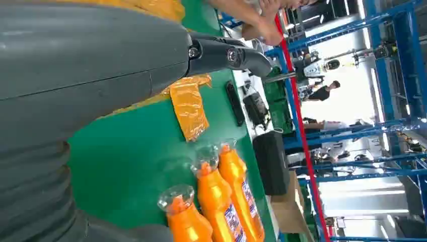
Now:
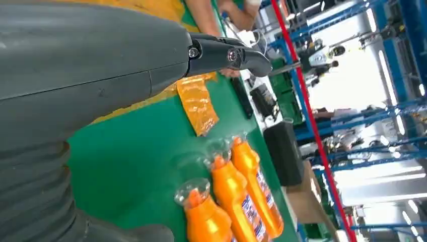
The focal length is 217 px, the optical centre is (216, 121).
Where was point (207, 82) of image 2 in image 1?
[201, 87]
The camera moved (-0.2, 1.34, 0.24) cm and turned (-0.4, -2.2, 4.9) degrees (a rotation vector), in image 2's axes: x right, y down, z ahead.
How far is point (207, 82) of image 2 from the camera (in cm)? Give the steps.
Same point in image 1: (201, 87)
Lens distortion: small
With the camera's turn undone = (201, 87) rotated by (0.4, 2.2, -4.9) degrees = (206, 87)
Shift in y = 87 - 82 = 5 px, too small to triangulate
Estimated depth ≈ 62.4 cm
